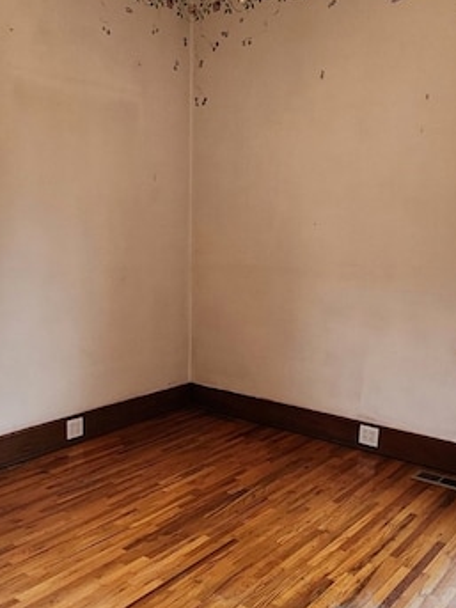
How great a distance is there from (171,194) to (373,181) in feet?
4.26

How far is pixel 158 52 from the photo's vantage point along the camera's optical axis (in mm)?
3932

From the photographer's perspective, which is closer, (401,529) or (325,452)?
(401,529)

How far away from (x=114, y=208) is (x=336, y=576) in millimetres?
2382

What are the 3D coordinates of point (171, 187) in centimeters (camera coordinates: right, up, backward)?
(-36, 70, -411)

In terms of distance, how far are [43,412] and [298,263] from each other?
5.55 ft

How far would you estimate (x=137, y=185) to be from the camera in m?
3.88

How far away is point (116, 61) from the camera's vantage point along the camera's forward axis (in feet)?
12.1

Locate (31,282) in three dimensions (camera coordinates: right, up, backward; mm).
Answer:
(-1029, 87, -3353)

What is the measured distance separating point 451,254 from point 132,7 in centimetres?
222

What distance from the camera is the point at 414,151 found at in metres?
3.34

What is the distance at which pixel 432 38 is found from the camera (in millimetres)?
3255

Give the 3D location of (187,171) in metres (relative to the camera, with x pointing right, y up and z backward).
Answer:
(-0.26, 0.82, -4.21)

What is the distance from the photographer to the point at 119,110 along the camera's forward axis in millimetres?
3733

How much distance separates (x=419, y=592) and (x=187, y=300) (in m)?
2.55

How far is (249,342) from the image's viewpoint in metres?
4.06

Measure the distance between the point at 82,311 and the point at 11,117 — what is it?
1057mm

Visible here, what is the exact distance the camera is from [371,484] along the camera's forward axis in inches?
123

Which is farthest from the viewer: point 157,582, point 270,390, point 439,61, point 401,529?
point 270,390

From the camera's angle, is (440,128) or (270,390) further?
(270,390)

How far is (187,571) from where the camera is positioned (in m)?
2.33

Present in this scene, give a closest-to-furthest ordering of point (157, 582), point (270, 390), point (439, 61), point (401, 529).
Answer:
1. point (157, 582)
2. point (401, 529)
3. point (439, 61)
4. point (270, 390)

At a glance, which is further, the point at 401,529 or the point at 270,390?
the point at 270,390
